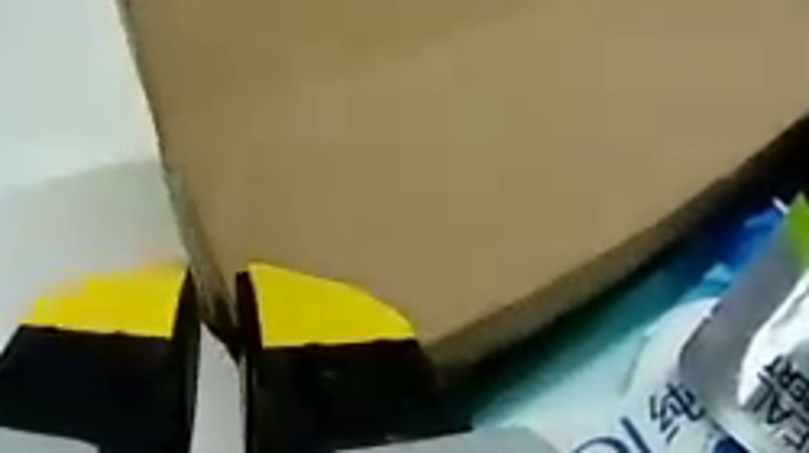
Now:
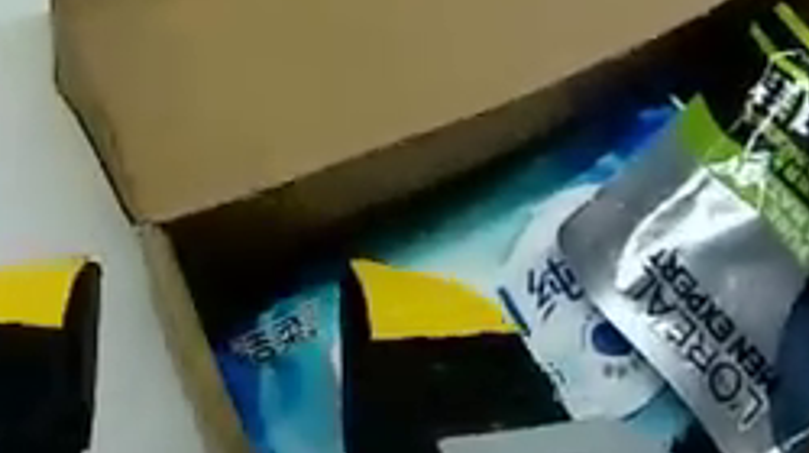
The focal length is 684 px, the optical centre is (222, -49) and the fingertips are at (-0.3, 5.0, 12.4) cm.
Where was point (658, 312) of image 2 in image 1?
[777, 419]
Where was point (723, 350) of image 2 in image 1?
out of view
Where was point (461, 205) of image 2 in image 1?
[577, 333]
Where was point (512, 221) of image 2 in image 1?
[628, 346]
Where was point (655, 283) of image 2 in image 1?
[772, 391]
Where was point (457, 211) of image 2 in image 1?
[574, 340]
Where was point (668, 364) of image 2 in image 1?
out of view
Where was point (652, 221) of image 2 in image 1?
[767, 331]
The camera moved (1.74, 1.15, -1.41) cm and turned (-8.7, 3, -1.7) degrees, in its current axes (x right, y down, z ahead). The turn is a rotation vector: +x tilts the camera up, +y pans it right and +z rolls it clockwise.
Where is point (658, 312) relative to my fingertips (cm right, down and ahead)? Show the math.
In image 1: (777, 419)
Lens distortion: too large to triangulate
Estimated depth ≈ 14.3 cm
Right of the camera ≈ 12.3 cm
Down from the camera ≈ 10.1 cm
From the fingertips = (right, down, depth) - fingertips = (12.3, 10.1, 14.3) - (-0.3, 5.0, 12.4) = (12.6, 5.1, 1.9) cm
Between the fingers? no
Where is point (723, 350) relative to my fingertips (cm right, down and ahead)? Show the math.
In image 1: out of view, so can't triangulate
Estimated depth ≈ 12.8 cm
Right of the camera ≈ 14.1 cm
Down from the camera ≈ 11.2 cm
From the fingertips = (right, down, depth) - fingertips = (14.1, 11.2, 12.8) - (-0.3, 5.0, 12.4) = (14.4, 6.2, 0.4) cm
Between the fingers? no
